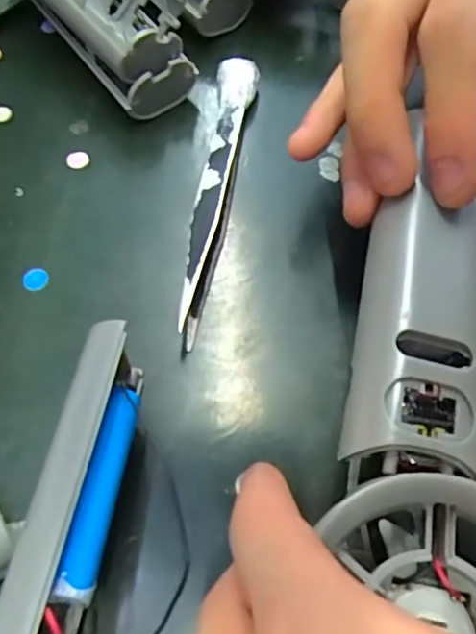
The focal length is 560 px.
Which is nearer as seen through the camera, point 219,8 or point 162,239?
point 162,239

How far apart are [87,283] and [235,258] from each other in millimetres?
52

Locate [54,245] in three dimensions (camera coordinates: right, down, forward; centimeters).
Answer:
(-6.6, -2.6, 20.1)

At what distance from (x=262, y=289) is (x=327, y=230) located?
0.036 metres

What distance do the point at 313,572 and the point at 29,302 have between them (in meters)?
0.137

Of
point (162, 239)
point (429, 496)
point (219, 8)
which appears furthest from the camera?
point (219, 8)

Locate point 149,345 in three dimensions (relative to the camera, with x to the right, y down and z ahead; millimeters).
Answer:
(-28, 9, 183)

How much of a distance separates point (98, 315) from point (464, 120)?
0.125 metres

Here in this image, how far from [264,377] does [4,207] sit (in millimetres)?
115

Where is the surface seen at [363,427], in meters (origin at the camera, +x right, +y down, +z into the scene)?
(0.029, 0.025, 0.129)

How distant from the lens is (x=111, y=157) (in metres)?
0.215

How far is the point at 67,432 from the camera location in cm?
14.0

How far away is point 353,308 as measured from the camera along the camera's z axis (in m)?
0.193

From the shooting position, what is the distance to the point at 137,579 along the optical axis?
6.26 inches

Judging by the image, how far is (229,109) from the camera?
0.217 m

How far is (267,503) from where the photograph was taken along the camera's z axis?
110 millimetres

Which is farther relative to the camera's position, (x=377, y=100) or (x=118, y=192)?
(x=118, y=192)

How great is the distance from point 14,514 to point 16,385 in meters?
0.038

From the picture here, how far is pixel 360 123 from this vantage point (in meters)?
0.145

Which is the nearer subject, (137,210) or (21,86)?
(137,210)

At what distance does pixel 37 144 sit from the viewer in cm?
22.0

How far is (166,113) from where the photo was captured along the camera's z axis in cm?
22.4

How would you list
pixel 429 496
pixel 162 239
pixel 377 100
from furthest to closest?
pixel 162 239, pixel 377 100, pixel 429 496
